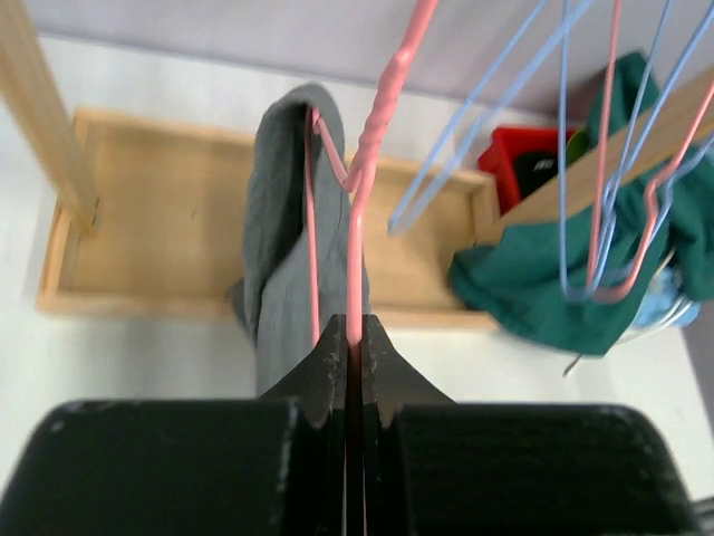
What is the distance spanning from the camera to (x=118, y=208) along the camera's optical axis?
0.53 meters

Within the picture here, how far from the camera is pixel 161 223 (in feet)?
1.77

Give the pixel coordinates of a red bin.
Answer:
(508, 156)

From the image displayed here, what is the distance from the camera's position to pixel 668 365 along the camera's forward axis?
2.517 ft

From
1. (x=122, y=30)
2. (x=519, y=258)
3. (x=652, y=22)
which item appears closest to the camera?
(x=519, y=258)

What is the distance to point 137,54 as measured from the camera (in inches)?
23.78

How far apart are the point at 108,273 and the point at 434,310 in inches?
16.09

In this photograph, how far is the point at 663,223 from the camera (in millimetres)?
572

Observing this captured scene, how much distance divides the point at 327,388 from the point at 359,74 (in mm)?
700

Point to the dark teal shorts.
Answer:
(524, 302)

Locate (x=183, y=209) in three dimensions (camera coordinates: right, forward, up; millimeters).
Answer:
(-222, 554, 75)

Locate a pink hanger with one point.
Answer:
[357, 251]

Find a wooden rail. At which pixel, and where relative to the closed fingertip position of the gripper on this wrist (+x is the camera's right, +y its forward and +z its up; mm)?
(662,118), offset (279, 246, 154)

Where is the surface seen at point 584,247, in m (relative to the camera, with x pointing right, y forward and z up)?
(0.280, 0.541, 0.026)

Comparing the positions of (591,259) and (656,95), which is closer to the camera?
(591,259)

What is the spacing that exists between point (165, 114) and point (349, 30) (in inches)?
11.00

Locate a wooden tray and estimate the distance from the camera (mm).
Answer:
[145, 223], 534 mm

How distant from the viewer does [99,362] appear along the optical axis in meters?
0.48

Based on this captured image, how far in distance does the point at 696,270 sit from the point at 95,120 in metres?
0.80

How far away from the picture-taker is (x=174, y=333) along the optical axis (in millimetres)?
512

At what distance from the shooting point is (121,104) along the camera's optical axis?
0.57m

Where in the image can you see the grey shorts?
(279, 236)

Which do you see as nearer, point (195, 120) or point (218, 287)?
point (218, 287)
